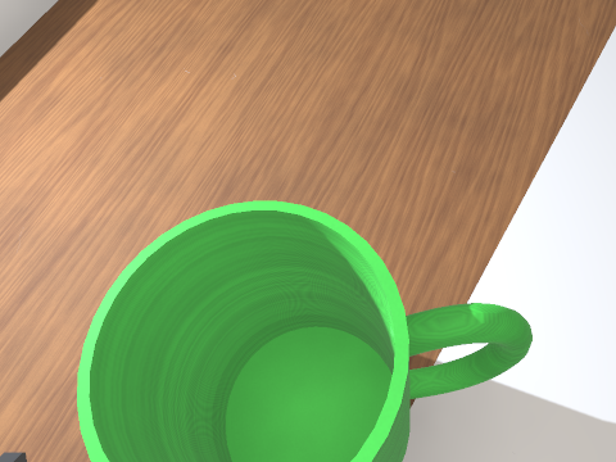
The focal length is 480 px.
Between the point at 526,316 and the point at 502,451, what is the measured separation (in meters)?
0.054

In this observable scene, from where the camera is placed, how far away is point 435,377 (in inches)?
6.54

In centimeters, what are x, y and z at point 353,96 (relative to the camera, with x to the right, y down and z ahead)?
(2.7, -7.8, 28.0)

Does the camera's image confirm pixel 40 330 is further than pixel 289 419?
Yes

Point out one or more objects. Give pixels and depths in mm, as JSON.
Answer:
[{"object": "mug", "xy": [271, 345], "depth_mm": 209}]

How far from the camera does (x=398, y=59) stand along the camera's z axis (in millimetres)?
289

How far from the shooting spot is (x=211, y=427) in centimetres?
18.0

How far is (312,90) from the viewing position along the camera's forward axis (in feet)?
0.947

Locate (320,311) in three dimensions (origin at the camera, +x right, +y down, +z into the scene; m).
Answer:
(0.005, 0.032, 0.191)

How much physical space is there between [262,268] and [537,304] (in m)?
0.120

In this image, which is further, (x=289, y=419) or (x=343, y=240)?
(x=289, y=419)

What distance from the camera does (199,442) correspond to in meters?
0.164

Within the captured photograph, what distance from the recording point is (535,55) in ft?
0.887

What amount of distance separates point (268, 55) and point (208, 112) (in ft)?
0.183

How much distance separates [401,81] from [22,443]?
10.26 inches

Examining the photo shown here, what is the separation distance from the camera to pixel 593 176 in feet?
0.736

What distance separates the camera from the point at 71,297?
24.7cm

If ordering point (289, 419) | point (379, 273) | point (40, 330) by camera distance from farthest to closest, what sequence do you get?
point (40, 330), point (289, 419), point (379, 273)
